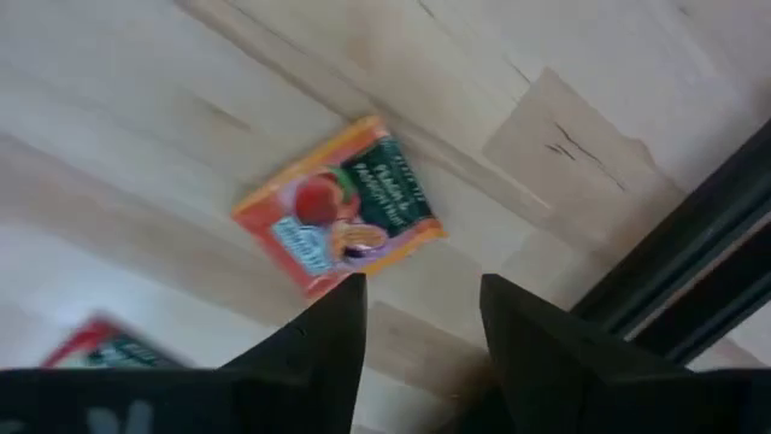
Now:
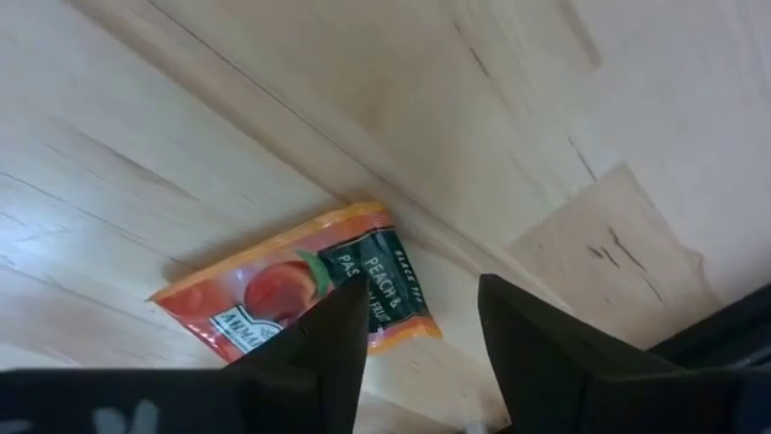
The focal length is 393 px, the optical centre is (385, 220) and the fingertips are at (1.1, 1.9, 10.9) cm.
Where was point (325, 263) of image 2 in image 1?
[347, 171]
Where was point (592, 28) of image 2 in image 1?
out of view
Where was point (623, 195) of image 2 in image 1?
[558, 95]
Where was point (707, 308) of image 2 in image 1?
[670, 194]
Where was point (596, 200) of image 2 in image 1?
[539, 102]
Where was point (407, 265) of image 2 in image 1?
[407, 168]
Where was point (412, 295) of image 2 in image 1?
[415, 197]
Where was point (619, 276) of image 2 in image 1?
[581, 169]
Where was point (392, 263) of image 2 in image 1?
[395, 169]
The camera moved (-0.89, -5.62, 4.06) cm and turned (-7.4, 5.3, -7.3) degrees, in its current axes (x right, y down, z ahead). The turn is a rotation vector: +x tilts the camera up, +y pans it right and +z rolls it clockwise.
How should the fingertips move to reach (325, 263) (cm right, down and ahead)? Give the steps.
In image 1: (347, 171)
Lens distortion: small
With the camera's turn undone = (347, 171) rotated by (7.4, -5.3, 7.3) degrees = (319, 110)
Shift in y = 110 - 263 = -153 px
Pixels from centre = 110 - 220 = -110 px
Depth = (focal length · move down - pixels from centre · move ahead) / shift = (393 · (-5.62) - (-110) · 4.06) / (-153) = (-2208.66 - (-446.6)) / (-153) = -1762.06 / (-153) = 11.5 cm
Right of the camera = (x - centre x) · depth / focal length = (325 - 385) · 11.5 / 393 = -1.8 cm
Down from the camera = (y - centre y) · depth / focal length = (263 - 220) · 11.5 / 393 = 1.3 cm
From the fingertips = (right, down, depth) - fingertips = (-1.8, 1.3, 11.5) - (1.1, 1.9, 10.9) = (-2.9, -0.6, 0.6) cm
Would closing now pinch that exact spot? maybe
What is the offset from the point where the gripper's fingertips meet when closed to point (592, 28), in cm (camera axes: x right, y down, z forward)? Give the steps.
In image 1: out of view, so can't triangulate
Depth by eye ≈ 9.0 cm
Right of the camera = (x - centre x) · depth / focal length = (592 - 385) · 9.0 / 393 = 4.7 cm
Down from the camera = (y - centre y) · depth / focal length = (28 - 220) · 9.0 / 393 = -4.4 cm
From the fingertips = (right, down, depth) - fingertips = (4.7, -4.4, 9.0) - (1.1, 1.9, 10.9) = (3.6, -6.3, -1.9) cm
Would closing now pinch that exact spot? no
